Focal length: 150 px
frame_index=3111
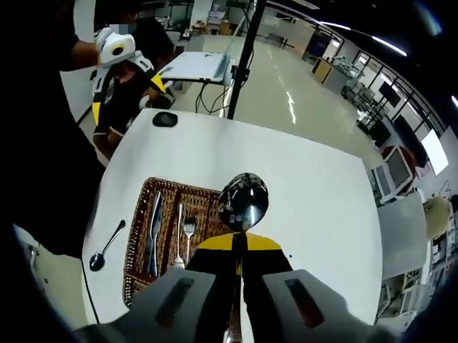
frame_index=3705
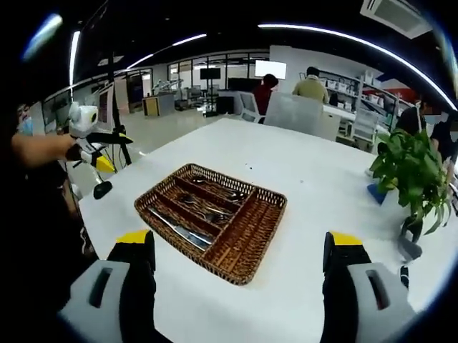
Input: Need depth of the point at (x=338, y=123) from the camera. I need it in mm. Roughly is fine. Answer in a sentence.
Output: The z-distance from the camera to the point at (x=338, y=123) is 2178 mm.
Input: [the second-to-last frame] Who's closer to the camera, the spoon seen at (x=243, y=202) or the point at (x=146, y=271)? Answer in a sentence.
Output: The nearer to the camera, of the spoon seen at (x=243, y=202) and the point at (x=146, y=271), is the spoon seen at (x=243, y=202).
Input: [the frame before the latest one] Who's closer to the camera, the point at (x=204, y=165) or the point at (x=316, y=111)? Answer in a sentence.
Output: Of the point at (x=204, y=165) and the point at (x=316, y=111), the camera is closer to the point at (x=204, y=165).
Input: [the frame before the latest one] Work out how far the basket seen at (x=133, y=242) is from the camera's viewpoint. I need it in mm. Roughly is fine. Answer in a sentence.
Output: From where the picture was taken, the basket seen at (x=133, y=242) is about 262 mm away.
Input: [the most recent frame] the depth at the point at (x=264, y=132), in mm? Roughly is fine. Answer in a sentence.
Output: The camera is separated from the point at (x=264, y=132) by 919 mm.
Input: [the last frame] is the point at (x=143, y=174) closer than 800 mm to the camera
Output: Yes
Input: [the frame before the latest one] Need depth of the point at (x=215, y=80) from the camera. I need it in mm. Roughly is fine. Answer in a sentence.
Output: Measured from the camera, the point at (x=215, y=80) is 464 mm away.
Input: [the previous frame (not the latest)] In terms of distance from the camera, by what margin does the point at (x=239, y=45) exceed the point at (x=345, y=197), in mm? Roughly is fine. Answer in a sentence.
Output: The front-to-back separation from the point at (x=345, y=197) back to the point at (x=239, y=45) is 3736 mm.
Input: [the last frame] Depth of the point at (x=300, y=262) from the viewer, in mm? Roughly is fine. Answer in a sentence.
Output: The estimated depth of the point at (x=300, y=262) from the camera is 264 mm.
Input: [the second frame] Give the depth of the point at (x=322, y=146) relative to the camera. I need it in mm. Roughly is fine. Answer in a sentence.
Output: Seen from the camera, the point at (x=322, y=146) lies at a depth of 789 mm.
